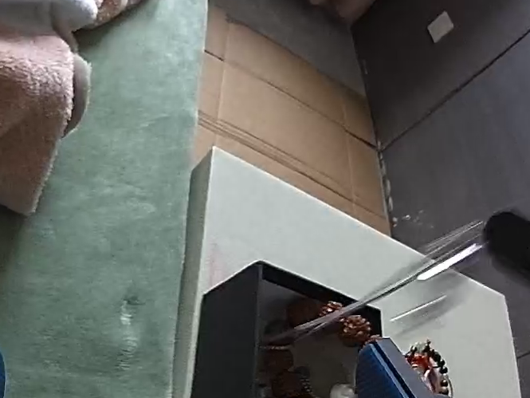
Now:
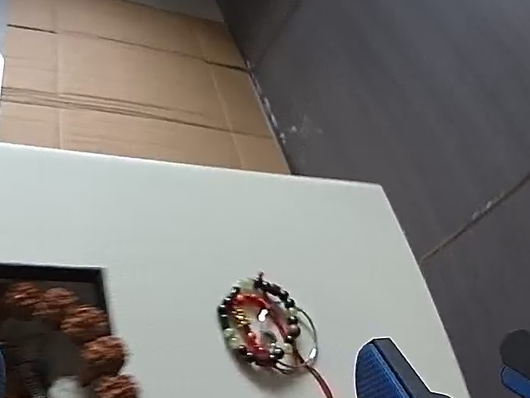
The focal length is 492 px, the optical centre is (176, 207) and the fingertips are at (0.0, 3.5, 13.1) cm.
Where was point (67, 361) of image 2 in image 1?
[323, 371]
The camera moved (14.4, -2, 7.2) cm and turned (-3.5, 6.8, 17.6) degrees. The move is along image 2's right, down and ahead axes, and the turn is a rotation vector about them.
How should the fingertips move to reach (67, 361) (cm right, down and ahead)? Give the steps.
In image 1: (323, 371)
Lens distortion: too large to triangulate
Depth by eye ~ 22.1 cm
Right of the camera ~ -5.2 cm
Down from the camera ~ 7.3 cm
Offset = (right, down, depth) - fingertips = (-5.2, 7.3, 22.1) - (0.0, 3.5, 13.1) = (-5.2, 3.8, 9.0) cm
If I closed now, would that point be between the fingertips? no
